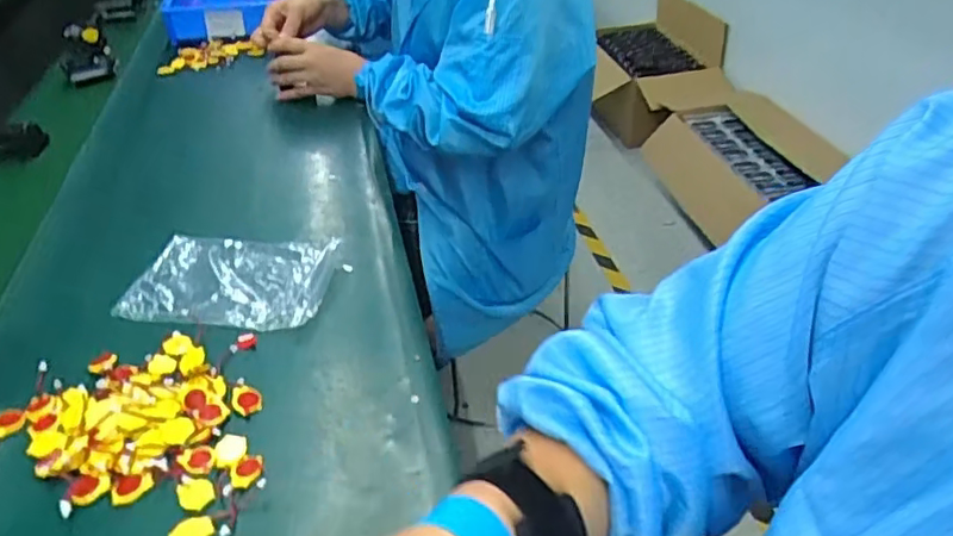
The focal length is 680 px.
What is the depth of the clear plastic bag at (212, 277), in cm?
63.3
